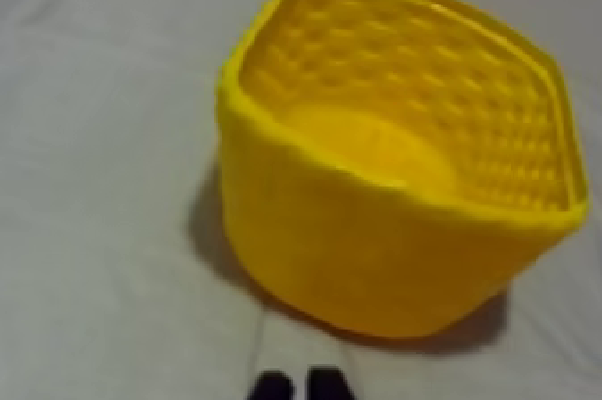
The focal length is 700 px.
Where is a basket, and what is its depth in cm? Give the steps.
Location: (368, 252)
Edge pixels: (218, 83), (561, 239)
Span in the image = √((561 − 218)² + (239 − 83)²) = 377 px
True span ≈ 16.0 cm
Distance from the camera = focal length × true span ÷ span in the image = 700 × 16.0 ÷ 377 = 29.7 cm
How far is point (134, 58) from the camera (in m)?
0.461
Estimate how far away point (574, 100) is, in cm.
60.6
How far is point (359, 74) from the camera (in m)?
0.463
